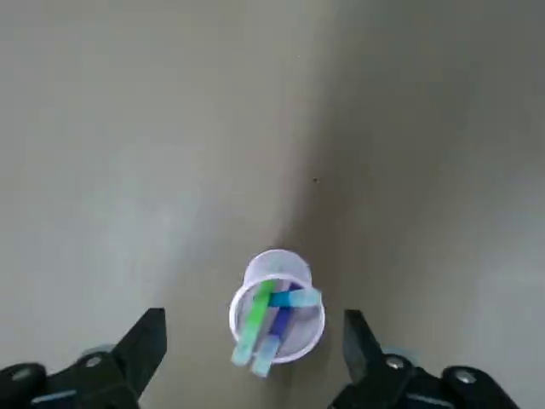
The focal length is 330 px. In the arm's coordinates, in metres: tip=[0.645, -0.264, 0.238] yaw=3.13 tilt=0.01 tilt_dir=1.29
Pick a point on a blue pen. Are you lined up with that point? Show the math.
Blue pen: pixel (288, 300)
Going straight down, the gripper lands at: (271, 223)
Offset right in the picture ≈ 0.018 m
Offset up in the picture ≈ -0.059 m
Picture right, in the arm's axes = (cos(yaw), sin(yaw)) = (cos(3.13), sin(3.13)) = (-1.000, 0.012)
Picture up, in the arm's axes = (-sin(yaw), cos(yaw)) = (-0.012, -1.000)
Move = offset right · picture right + offset up · picture up = 0.018 · (-1.000, 0.012) + (-0.059) · (-0.012, -1.000) = (-0.017, 0.059) m
Target = tip + move = (0.645, -0.264) + (-0.017, 0.059) = (0.628, -0.205) m
Length of the move = √((-0.017)² + 0.059²) = 0.061 m
Lined up (within 0.02 m)? 0.061 ≥ 0.02, so no
